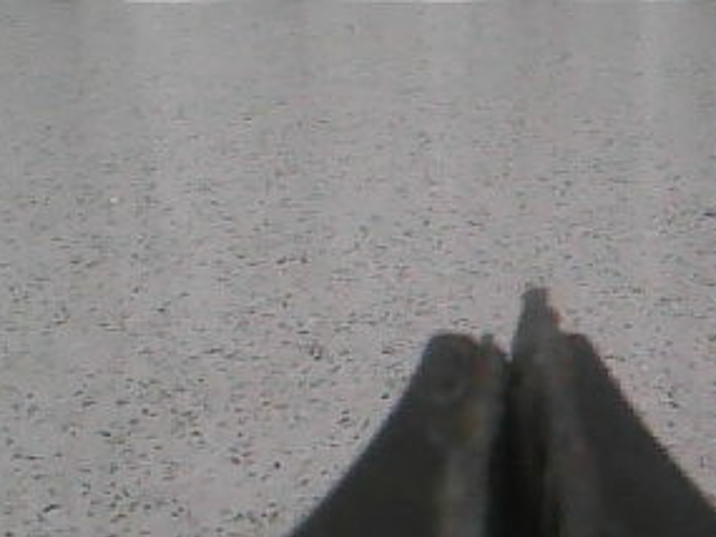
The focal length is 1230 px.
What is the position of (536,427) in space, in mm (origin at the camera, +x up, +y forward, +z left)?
(-13, 103, -15)

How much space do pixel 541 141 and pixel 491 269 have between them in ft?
0.404

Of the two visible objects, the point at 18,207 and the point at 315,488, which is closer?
the point at 315,488

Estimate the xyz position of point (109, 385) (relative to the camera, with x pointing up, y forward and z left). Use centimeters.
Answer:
(-3.0, 33.7, 6.4)

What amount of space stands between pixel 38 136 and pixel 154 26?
18.8cm

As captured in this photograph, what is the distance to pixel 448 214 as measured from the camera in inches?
16.85

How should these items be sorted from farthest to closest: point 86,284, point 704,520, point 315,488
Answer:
point 86,284 > point 315,488 > point 704,520

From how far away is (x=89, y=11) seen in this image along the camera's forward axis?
0.742 m

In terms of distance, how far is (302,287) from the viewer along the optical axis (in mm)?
383

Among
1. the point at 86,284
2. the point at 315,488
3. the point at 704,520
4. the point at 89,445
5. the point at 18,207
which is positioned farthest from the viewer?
the point at 18,207

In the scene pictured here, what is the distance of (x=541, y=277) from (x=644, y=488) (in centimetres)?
29.4

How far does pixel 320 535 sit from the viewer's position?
83 mm

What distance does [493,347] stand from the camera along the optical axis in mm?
116

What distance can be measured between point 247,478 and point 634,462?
21.0cm

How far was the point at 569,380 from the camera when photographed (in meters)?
0.106

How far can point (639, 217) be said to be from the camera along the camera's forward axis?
0.418 m

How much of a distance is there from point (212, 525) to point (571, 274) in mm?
149

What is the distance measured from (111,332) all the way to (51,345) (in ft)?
0.052

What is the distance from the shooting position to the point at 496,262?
1.287ft

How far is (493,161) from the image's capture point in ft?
1.558

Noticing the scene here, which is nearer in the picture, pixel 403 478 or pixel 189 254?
pixel 403 478

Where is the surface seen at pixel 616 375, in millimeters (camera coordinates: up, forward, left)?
(-28, 324, -68)

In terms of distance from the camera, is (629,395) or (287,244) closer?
(629,395)
